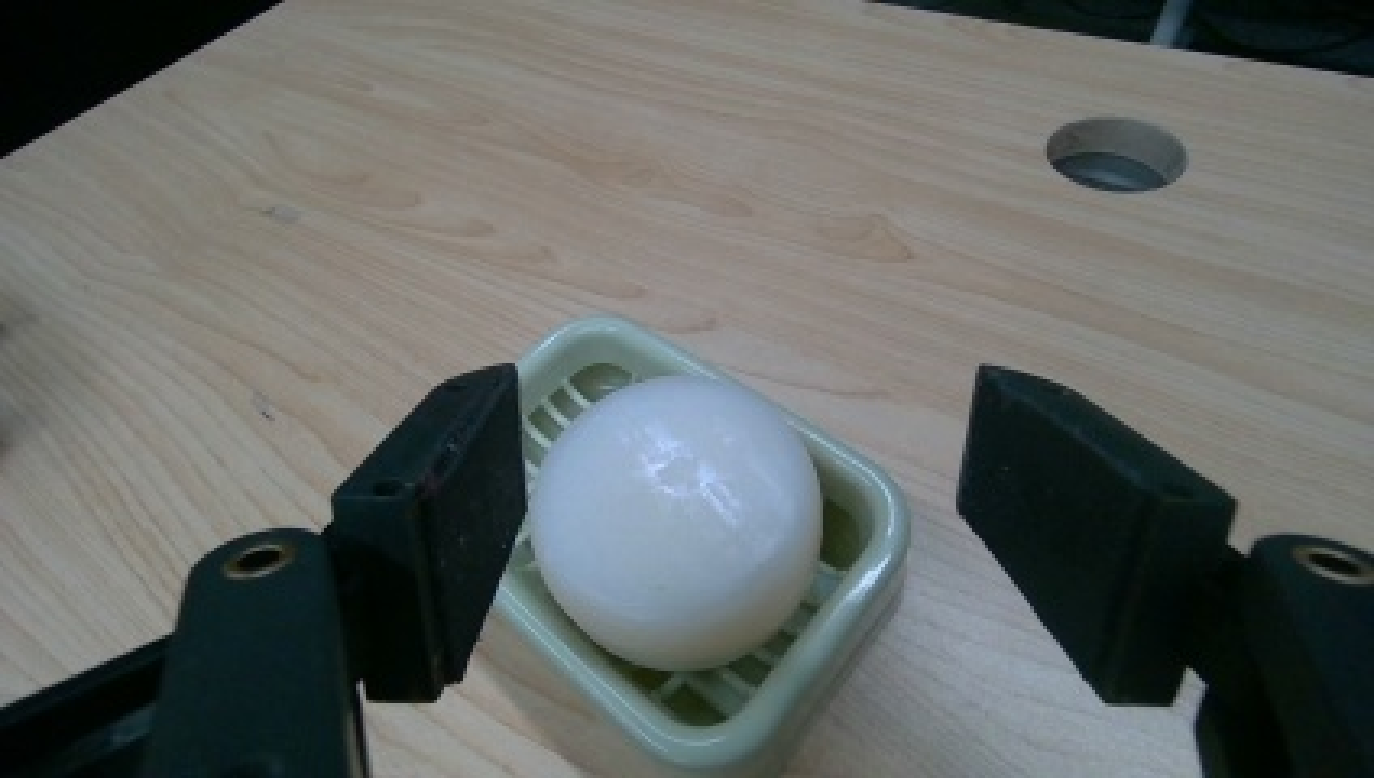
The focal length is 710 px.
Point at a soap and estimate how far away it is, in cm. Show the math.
Position in the image: (675, 520)
Endpoints: (577, 417), (781, 621)
Apparent size = sqrt((781 - 577)^2 + (621 - 417)^2) = 288 px
Actual size: about 6.4 cm
Depth = focal length * actual size / apparent size = 710 * 6.4 / 288 = 15.8 cm
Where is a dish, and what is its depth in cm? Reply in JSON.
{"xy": [876, 536], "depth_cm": 16.2}
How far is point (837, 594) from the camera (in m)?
0.155
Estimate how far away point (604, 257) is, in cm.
28.3
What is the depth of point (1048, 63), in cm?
31.8
